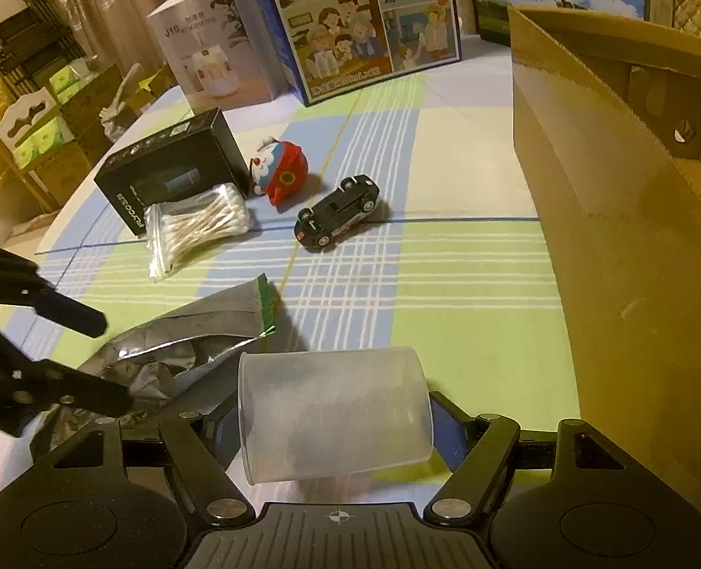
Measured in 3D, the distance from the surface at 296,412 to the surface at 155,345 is 4.0 in.
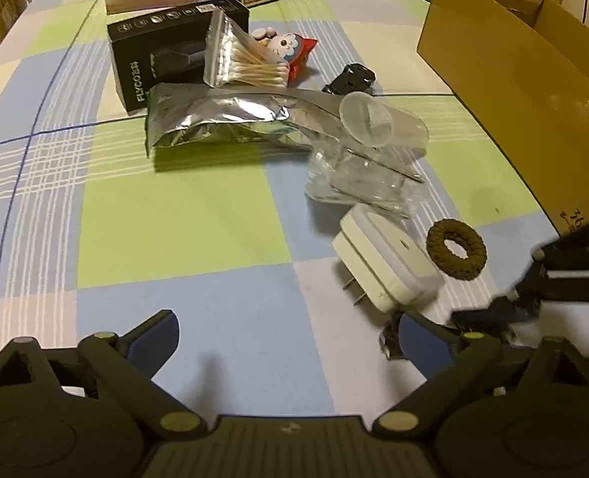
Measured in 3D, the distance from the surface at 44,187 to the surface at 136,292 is 5.3 in.
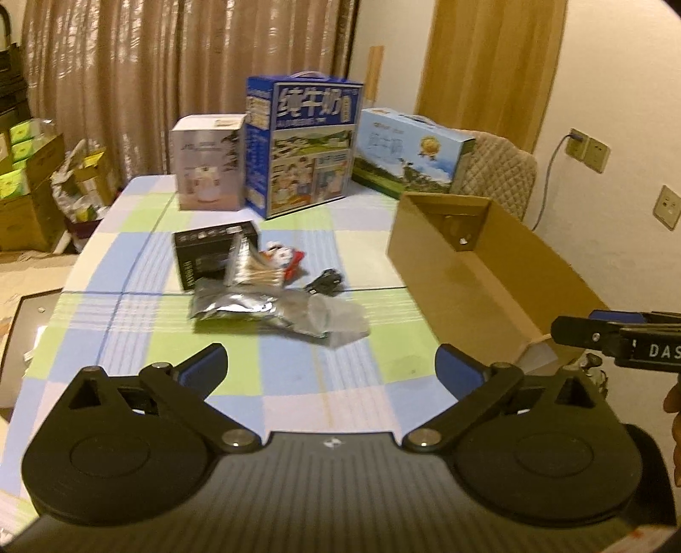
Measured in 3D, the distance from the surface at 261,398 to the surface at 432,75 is 33.6 in.
